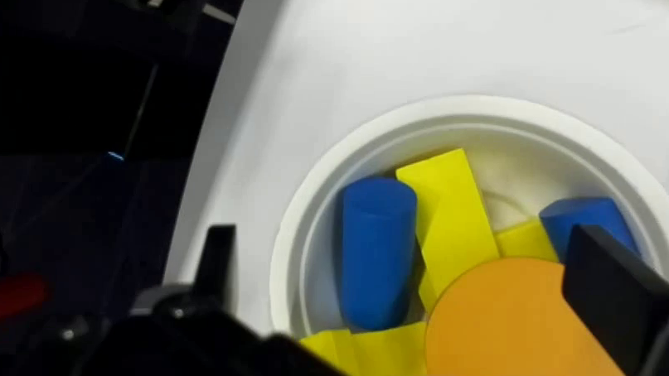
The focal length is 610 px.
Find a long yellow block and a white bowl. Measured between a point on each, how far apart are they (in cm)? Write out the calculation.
Long yellow block: pixel (458, 212), depth ≈ 24.8 cm
White bowl: pixel (471, 107), depth ≈ 22.7 cm
Difference across the image ≈ 4.1 cm
Depth difference = 24.8 - 22.7 = 2.1 cm
Distance = sqrt(difference across the image^2 + depth difference^2) = sqrt(4.1^2 + 2.1^2) = 4.6 cm
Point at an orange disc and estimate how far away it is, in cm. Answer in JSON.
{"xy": [518, 317], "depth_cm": 22.2}
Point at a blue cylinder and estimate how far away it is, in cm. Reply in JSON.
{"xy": [377, 255], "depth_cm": 24.3}
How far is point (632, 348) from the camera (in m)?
0.131
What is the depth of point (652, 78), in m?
0.256
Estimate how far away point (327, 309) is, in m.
0.268
